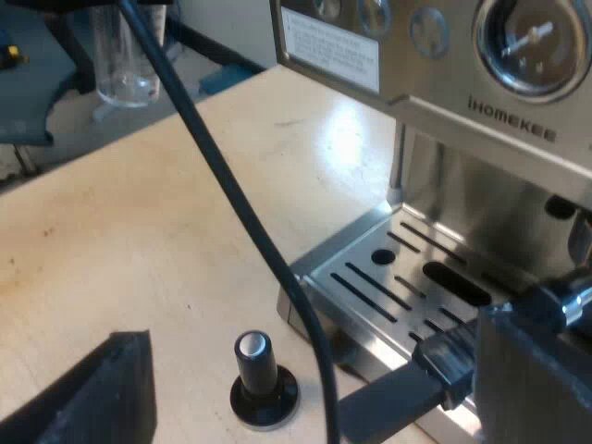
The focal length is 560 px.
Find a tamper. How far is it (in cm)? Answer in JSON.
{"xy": [264, 374], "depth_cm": 37.9}
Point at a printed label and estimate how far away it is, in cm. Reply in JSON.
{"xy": [330, 47], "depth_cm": 27.2}
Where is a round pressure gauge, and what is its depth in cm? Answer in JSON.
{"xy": [532, 42], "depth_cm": 19.2}
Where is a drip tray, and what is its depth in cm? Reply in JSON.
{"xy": [370, 277], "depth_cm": 42.3}
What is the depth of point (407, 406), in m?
0.23
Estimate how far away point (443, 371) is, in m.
0.24
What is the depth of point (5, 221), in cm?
59.7
